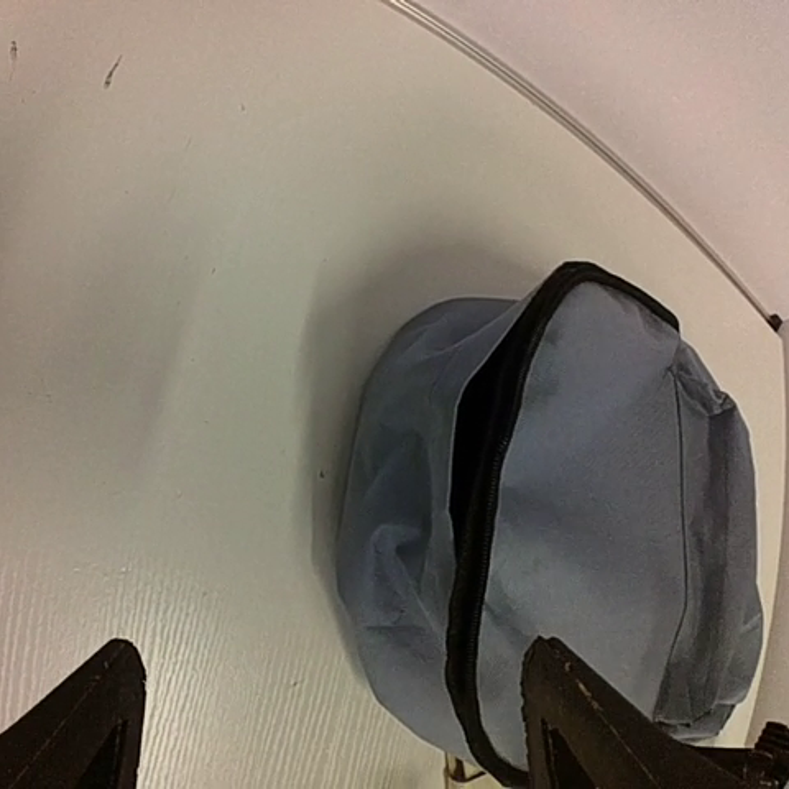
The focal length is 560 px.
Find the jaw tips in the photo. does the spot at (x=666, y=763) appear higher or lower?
Lower.
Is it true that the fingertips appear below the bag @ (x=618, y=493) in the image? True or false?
True.
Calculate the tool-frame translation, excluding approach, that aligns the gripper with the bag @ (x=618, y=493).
Right by 13.9 centimeters, down by 7.3 centimeters.
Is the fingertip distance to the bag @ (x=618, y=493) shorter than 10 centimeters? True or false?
False.
